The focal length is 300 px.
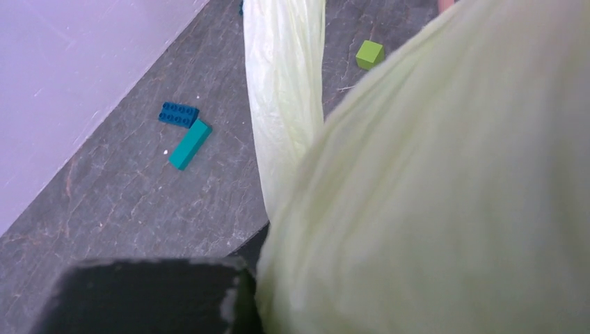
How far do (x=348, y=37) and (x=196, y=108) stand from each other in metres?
0.240

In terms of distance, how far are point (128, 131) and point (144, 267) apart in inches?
21.15

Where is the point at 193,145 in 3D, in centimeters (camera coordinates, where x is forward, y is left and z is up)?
(43.0, 15.2, 3.2)

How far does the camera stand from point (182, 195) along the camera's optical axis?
1.420 ft

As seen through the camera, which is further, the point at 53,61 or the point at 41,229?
the point at 41,229

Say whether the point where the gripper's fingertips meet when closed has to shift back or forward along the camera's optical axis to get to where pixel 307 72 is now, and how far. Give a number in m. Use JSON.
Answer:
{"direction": "back", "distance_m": 0.050}

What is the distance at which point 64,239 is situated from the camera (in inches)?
19.25

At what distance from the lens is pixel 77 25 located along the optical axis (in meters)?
0.407

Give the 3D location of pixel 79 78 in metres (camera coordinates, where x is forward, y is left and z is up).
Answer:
(0.453, 0.335, 0.136)

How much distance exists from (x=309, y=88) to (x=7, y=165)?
0.591 metres

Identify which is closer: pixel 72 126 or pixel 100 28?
pixel 100 28

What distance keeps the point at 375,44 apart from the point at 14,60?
46.2cm

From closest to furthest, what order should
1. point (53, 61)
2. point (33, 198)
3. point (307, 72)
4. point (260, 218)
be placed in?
point (307, 72), point (260, 218), point (53, 61), point (33, 198)

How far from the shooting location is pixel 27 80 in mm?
412

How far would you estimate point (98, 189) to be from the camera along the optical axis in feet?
1.602

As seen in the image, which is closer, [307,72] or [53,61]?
[307,72]

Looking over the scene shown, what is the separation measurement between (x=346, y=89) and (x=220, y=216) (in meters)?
0.235

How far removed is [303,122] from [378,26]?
0.352 meters

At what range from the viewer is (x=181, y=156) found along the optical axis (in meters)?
0.432

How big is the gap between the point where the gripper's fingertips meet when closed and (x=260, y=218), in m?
0.246

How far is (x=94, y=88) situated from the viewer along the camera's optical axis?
47.7cm

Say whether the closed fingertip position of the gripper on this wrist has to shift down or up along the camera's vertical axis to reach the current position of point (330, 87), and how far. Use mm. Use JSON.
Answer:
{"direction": "up", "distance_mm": 124}

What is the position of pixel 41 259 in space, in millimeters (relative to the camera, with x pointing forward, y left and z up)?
(496, 430, -151)

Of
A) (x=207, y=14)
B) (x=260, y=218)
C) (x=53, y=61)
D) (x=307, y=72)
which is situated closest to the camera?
(x=307, y=72)

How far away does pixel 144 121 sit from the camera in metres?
0.487

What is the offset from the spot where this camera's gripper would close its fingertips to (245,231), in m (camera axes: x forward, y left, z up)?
(0.240, 0.068, -0.063)

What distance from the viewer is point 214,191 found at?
0.417 m
